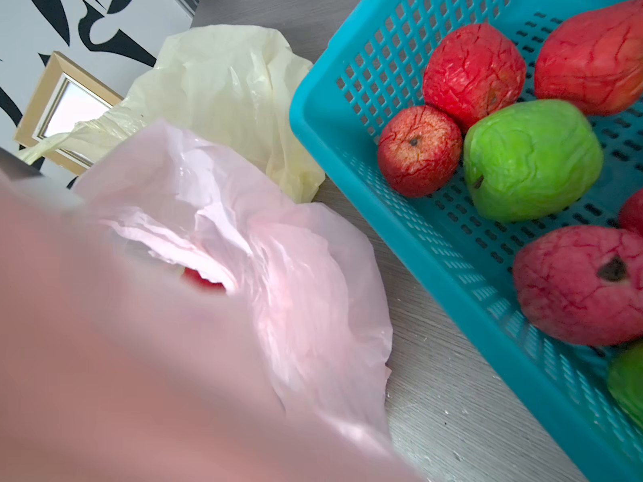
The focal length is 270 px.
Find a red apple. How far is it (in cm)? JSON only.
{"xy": [419, 146], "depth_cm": 20.2}
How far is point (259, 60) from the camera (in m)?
0.288
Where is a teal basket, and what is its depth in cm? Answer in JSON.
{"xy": [462, 238], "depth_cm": 22.4}
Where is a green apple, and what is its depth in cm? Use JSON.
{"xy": [532, 149], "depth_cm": 15.1}
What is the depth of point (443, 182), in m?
0.217
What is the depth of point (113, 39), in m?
0.531
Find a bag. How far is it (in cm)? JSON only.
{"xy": [221, 82], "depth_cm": 29.2}
